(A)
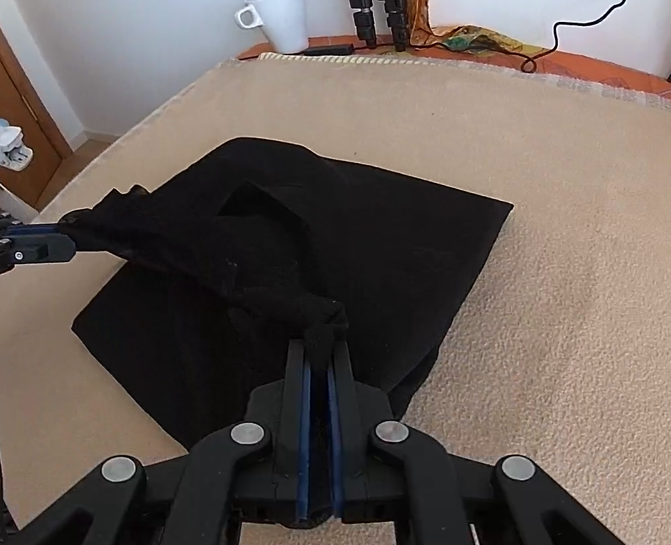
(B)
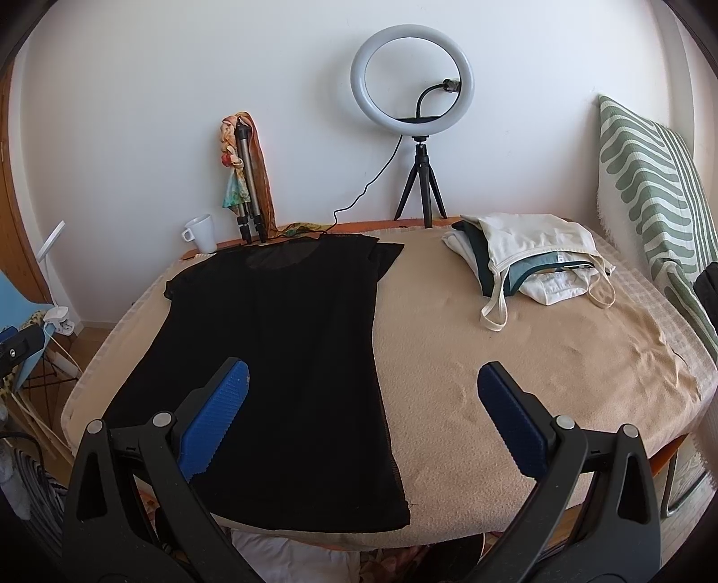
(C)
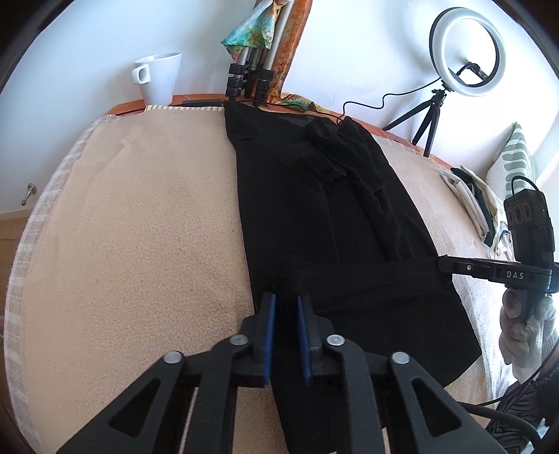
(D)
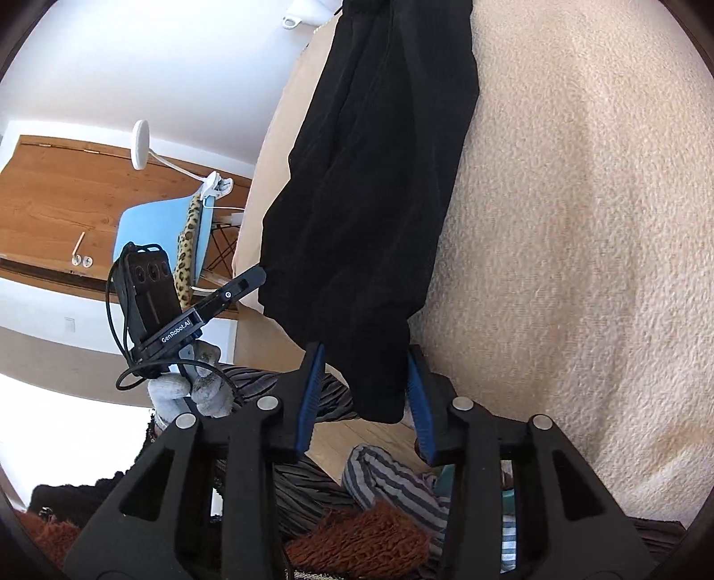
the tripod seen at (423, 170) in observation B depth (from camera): 22.2 inches
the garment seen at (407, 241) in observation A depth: 9.0 inches
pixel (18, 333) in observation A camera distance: 11.0 inches
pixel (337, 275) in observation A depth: 8.6 inches
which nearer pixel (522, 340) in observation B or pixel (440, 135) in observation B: Pixel (522, 340) in observation B
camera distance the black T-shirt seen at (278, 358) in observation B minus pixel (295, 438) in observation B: 3.7 inches
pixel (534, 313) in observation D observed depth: 2.9 inches
